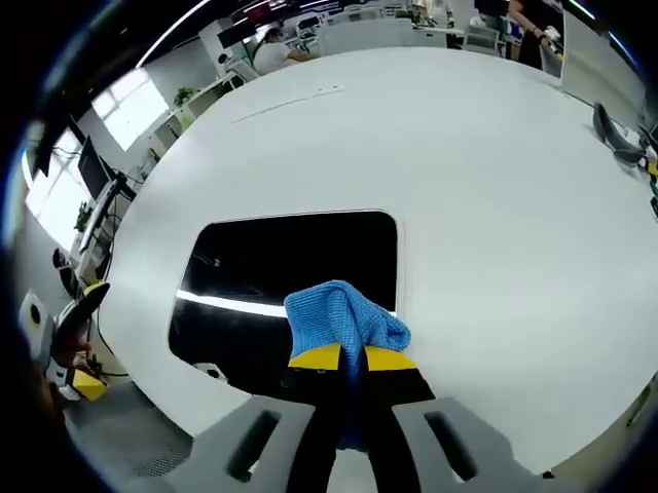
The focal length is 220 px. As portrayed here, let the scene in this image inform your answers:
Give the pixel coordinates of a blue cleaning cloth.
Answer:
(341, 316)

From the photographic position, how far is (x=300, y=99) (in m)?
0.38

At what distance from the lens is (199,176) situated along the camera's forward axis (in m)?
0.32

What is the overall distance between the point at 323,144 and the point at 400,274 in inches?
7.86

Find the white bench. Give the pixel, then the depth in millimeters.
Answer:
[483, 195], 166 millimeters

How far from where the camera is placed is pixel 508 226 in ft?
0.48

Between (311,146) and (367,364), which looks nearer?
(367,364)

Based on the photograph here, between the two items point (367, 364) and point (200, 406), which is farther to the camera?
point (200, 406)

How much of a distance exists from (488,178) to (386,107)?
199 millimetres

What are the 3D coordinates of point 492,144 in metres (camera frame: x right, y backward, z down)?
(0.191, -0.195, -0.132)

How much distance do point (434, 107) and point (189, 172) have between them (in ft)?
1.56

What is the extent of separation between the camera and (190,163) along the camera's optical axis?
37.8 cm

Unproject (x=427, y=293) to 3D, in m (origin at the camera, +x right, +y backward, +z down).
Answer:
(0.061, -0.141, 0.030)

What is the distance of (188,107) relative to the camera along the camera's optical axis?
2.27 m

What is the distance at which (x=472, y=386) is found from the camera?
0.330 ft

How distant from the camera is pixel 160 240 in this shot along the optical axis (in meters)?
0.26

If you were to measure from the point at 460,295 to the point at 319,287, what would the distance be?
0.320 feet

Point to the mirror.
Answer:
(288, 272)

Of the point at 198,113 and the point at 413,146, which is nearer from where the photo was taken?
the point at 413,146

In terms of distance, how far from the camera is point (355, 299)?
117mm
